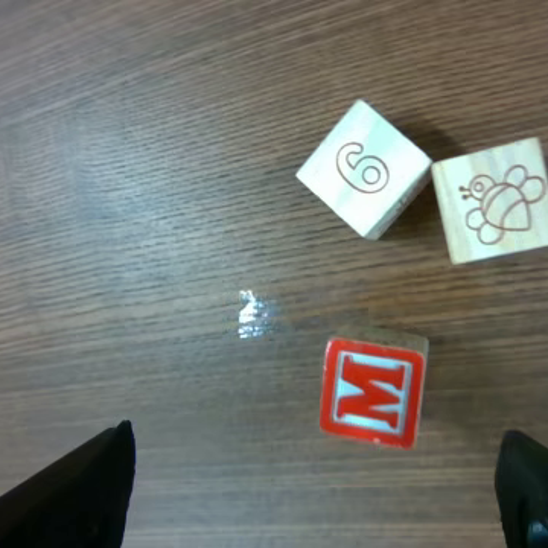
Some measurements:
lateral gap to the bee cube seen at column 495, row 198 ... Right 5.0 centimetres
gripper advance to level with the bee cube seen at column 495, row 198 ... 6.3 centimetres
